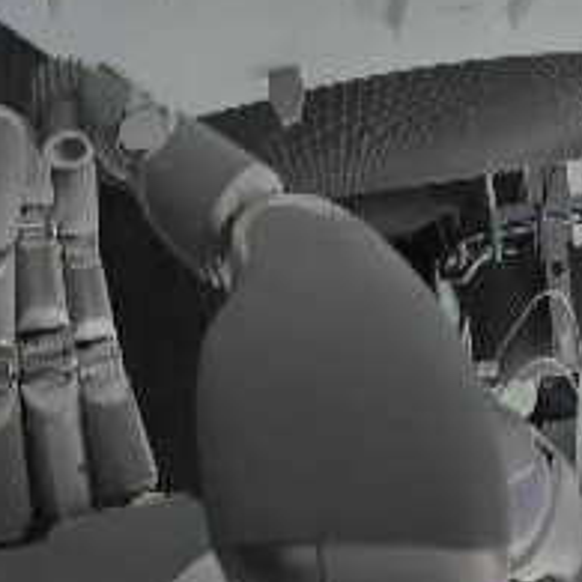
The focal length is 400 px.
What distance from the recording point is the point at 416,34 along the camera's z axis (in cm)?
19.9

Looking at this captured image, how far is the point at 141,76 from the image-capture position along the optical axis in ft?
0.645

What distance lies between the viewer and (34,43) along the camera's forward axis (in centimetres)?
14.2

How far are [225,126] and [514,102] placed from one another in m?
0.257

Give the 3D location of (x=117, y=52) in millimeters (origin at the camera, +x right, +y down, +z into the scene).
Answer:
(-80, -95, 169)

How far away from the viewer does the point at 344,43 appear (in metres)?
0.205

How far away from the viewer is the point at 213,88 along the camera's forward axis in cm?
23.0

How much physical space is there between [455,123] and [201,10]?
296 mm

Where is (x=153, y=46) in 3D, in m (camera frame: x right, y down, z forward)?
(-0.062, -0.096, 0.173)

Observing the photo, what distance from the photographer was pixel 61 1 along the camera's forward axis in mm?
100

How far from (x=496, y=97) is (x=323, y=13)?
0.211 meters

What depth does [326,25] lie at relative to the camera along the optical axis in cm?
18.5

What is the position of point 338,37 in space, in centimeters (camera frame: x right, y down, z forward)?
(3.0, -10.4, 19.8)

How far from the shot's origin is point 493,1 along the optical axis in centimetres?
17.0

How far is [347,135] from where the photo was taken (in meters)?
0.371
